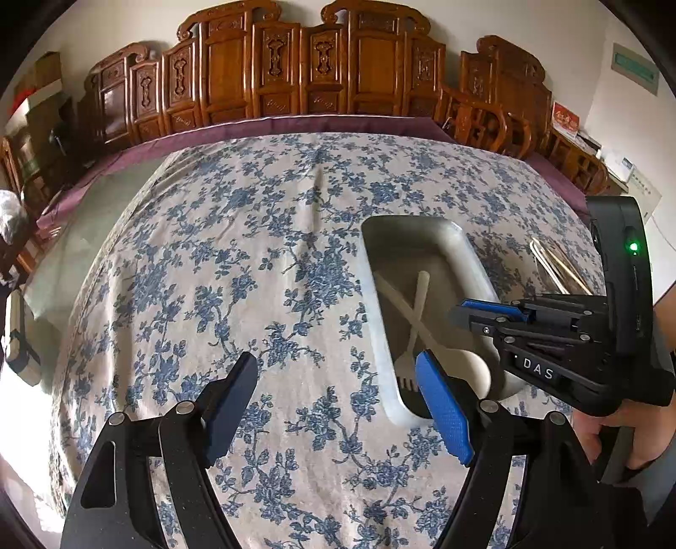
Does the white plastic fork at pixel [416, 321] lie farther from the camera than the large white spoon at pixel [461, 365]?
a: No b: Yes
b
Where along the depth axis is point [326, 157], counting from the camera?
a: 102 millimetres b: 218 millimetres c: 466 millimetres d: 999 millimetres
c
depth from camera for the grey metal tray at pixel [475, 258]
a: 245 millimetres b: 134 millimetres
a
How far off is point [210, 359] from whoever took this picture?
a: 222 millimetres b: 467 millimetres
a
